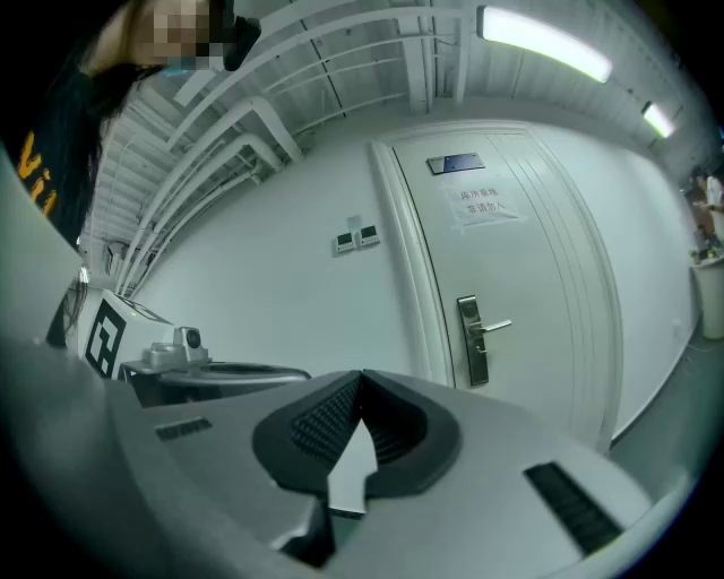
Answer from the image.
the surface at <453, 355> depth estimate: 559 millimetres
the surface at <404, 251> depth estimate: 647 millimetres
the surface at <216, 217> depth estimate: 1132 millimetres
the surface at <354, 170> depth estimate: 810 millimetres
